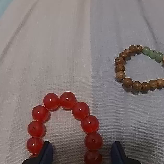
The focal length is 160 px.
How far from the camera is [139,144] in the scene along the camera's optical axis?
0.110 metres

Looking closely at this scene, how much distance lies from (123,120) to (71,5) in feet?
0.562

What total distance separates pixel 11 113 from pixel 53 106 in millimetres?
41

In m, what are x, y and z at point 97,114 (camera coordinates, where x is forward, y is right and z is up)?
(0.124, 0.012, -0.026)

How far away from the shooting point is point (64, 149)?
0.113 m

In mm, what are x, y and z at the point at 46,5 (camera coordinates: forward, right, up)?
(218, -52, 117)

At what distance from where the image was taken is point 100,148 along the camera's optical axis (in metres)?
0.111

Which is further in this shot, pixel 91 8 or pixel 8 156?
pixel 91 8

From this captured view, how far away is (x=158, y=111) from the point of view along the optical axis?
0.398ft

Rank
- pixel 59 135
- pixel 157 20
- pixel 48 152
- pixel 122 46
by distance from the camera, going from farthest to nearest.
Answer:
pixel 157 20
pixel 122 46
pixel 59 135
pixel 48 152

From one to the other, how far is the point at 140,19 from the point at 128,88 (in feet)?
0.345

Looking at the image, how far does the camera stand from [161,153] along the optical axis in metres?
0.104

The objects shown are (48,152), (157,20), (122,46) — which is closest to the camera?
(48,152)

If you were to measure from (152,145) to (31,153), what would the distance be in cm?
9.5

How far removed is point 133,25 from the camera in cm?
17.7

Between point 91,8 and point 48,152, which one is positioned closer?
point 48,152

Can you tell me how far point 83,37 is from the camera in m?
0.170

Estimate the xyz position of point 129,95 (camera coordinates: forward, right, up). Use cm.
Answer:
(13.0, 4.0, -1.1)

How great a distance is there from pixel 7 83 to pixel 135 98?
121 millimetres

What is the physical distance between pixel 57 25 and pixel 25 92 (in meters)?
0.092

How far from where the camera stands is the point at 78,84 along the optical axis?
0.140 metres

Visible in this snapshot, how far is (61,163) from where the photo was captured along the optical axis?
0.107 meters

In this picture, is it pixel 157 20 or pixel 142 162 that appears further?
pixel 157 20
